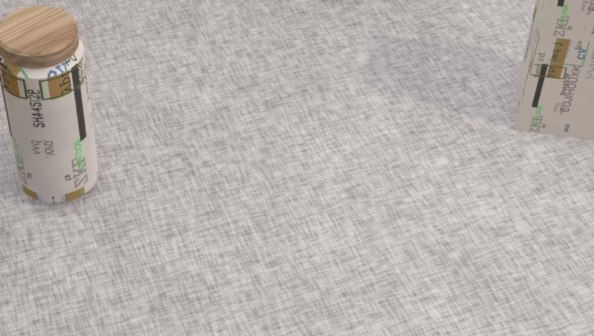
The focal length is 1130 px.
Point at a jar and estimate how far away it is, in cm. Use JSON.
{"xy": [47, 103], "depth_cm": 80.3}
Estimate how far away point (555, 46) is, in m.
0.898
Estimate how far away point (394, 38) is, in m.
1.047
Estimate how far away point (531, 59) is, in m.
0.927
